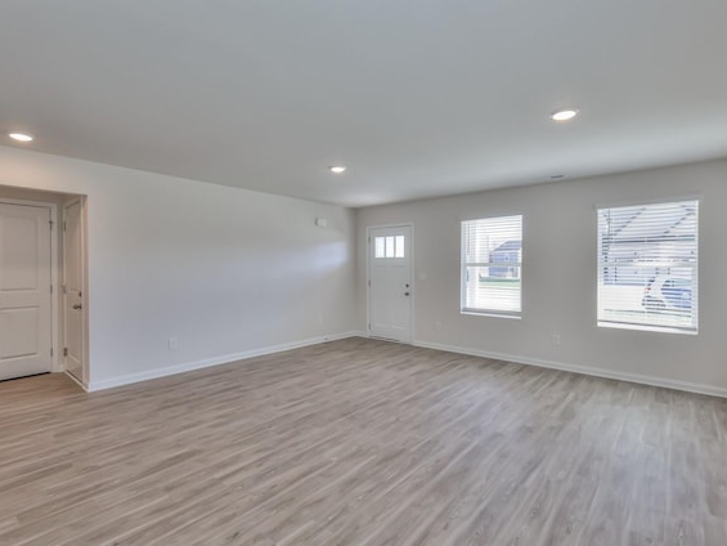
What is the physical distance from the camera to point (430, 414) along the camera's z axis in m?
3.51

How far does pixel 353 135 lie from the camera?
10.6ft

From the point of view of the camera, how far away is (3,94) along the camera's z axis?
2.36m

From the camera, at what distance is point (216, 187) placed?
5.09m

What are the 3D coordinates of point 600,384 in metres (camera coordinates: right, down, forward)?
(2.68, 1.26, 4.47)

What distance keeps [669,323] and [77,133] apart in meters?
6.20

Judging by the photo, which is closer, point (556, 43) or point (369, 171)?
point (556, 43)

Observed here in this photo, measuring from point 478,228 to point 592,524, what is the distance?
4300 mm

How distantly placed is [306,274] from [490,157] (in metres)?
3.49

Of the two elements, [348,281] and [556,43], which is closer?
[556,43]

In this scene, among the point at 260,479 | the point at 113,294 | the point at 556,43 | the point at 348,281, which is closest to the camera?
the point at 556,43

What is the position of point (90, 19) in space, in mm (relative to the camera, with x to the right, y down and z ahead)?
(-1233, -1141, 1659)

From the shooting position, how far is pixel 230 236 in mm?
5252

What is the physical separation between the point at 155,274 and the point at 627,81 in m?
4.75

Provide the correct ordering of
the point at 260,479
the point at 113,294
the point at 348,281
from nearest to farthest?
1. the point at 260,479
2. the point at 113,294
3. the point at 348,281

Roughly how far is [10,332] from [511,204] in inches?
259

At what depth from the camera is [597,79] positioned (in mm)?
2321

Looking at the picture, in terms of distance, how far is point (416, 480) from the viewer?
2.43 meters

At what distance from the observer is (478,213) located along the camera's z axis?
5770 mm

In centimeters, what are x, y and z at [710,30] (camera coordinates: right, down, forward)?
(161, -113, 186)

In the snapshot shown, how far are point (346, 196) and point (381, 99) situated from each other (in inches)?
137

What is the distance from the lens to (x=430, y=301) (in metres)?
6.30
